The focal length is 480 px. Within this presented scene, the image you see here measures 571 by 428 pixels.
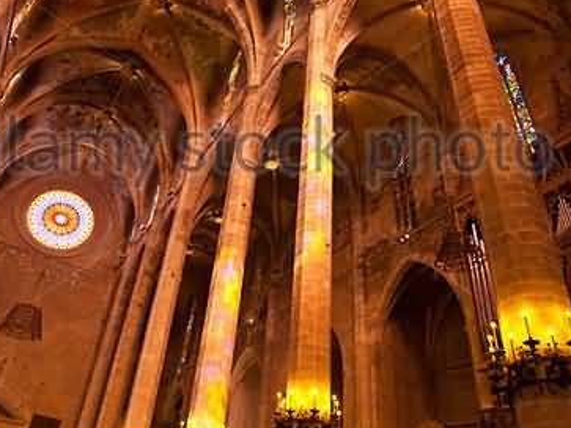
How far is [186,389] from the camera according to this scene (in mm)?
22108

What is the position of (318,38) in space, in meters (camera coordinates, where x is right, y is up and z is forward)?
(0.82, 4.46, 11.81)

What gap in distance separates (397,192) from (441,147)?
2.07m

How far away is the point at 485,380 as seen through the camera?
10.8 metres

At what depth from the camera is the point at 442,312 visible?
15872 mm

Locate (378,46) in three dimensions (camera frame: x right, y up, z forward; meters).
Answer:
(2.84, 5.21, 14.56)

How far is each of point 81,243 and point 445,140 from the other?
61.2 feet

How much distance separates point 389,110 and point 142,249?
11.8m

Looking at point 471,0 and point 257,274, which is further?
point 257,274

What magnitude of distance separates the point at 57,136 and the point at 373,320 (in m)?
18.1

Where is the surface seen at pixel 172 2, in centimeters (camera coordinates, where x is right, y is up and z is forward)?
(-431, 804, 1725)

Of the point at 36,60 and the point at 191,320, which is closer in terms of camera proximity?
the point at 36,60

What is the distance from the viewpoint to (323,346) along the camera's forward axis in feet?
27.6

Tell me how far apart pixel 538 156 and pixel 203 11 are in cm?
1230

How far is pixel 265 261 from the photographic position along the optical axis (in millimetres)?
21612

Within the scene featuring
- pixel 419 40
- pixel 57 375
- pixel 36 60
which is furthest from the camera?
pixel 57 375

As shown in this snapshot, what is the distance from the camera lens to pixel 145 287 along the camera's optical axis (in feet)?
61.2

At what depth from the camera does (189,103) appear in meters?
18.8

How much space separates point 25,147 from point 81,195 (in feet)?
13.1

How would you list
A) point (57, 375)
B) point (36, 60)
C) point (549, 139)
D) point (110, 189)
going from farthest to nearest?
point (110, 189), point (57, 375), point (36, 60), point (549, 139)

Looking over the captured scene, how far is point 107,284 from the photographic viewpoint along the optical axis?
2439 centimetres

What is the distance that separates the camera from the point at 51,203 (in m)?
24.5

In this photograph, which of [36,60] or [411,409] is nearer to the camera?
[411,409]
